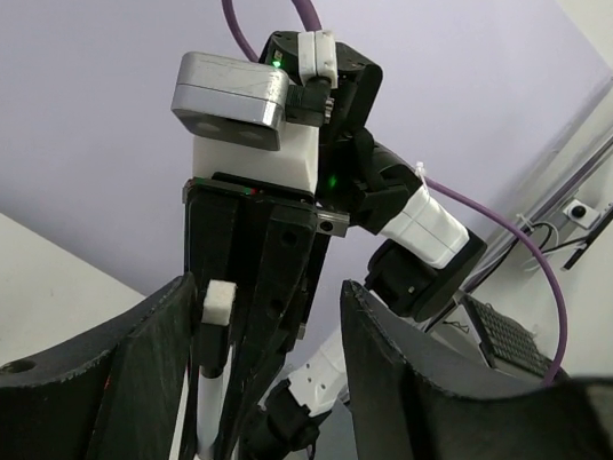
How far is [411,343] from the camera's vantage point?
9.1 cm

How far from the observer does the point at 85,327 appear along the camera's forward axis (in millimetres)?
667

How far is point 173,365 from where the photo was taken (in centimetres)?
11.9

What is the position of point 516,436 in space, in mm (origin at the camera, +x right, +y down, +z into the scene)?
(20, 20, 43)

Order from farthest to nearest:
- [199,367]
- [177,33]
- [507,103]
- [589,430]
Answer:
[507,103], [177,33], [199,367], [589,430]

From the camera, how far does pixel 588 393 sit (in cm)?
3.3

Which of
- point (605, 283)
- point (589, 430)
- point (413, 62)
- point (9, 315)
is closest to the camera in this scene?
point (589, 430)

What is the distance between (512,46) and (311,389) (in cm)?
69.2

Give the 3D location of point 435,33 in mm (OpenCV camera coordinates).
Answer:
(224, -342, 791)

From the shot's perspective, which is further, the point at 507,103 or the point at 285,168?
the point at 507,103

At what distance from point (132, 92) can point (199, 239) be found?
647 mm

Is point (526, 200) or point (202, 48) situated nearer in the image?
point (202, 48)

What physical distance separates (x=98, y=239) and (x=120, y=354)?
0.828 m

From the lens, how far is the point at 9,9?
26.68 inches

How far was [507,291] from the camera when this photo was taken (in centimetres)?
107.2

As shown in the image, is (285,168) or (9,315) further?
(9,315)

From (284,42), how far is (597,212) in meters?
0.828

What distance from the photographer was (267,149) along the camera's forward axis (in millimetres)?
201

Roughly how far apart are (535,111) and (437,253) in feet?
1.798

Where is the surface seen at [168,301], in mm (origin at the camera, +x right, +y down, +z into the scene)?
(-36, 19, 116)

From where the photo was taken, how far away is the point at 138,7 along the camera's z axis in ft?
2.310

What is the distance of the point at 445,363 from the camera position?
0.080 m

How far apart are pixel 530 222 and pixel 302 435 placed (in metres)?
0.589
